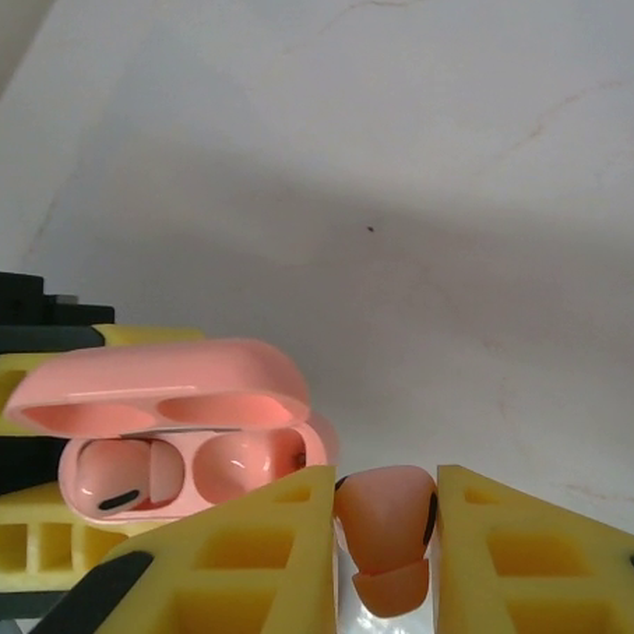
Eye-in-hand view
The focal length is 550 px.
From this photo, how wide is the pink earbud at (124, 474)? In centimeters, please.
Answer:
1.5 centimeters.
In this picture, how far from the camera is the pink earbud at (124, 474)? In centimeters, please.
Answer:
11.3 centimeters.
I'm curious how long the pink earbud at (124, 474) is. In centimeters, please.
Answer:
2.3 centimeters.
